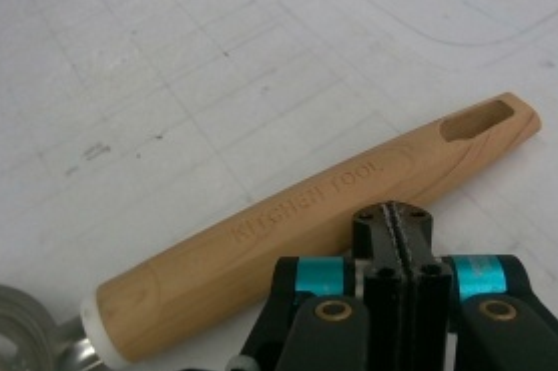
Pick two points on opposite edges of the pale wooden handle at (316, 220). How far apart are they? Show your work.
True size ~ 12.1 cm
Edge pixels: (107, 330), (533, 108)
Size in the image = sqrt((533 - 107)**2 + (330 - 108)**2) = 480 px
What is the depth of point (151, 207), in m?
0.13
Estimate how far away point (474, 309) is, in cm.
6.8
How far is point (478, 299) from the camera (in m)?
0.07
